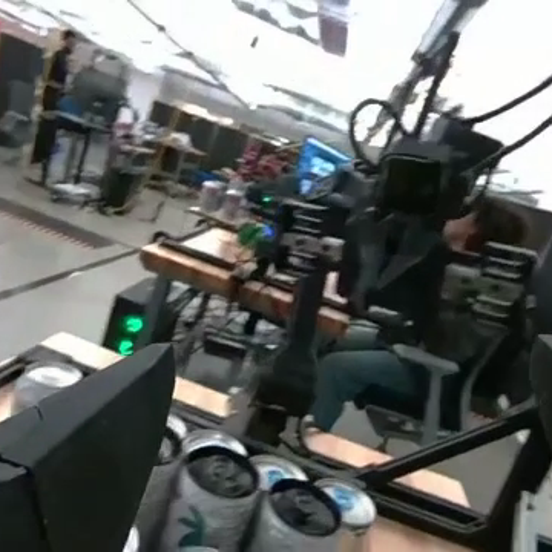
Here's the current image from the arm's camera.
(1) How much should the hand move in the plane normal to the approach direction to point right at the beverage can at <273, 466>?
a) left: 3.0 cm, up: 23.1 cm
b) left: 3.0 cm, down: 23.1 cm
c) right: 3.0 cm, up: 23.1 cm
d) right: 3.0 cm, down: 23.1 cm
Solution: b
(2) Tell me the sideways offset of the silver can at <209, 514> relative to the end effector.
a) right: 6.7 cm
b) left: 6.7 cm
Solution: b
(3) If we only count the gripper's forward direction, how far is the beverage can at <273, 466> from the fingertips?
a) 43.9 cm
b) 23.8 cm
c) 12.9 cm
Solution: b
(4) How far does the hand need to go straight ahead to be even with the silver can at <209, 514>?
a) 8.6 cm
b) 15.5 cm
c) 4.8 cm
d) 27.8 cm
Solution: b
